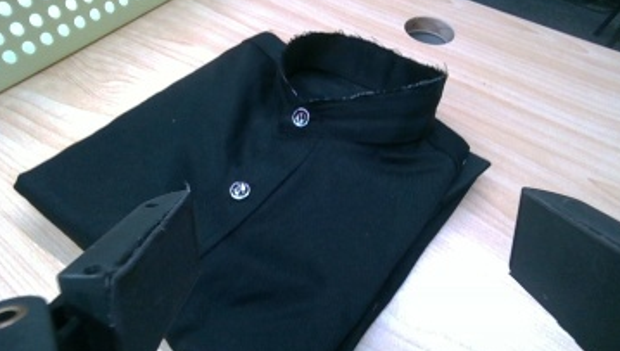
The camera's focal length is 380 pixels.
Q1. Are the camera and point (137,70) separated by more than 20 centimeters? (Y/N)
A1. Y

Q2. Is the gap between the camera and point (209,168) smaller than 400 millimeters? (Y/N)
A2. Y

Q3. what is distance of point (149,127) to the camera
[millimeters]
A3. 236

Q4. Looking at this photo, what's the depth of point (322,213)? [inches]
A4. 8.3

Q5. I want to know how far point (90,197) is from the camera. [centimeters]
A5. 20.6

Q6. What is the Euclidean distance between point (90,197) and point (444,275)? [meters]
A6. 0.204

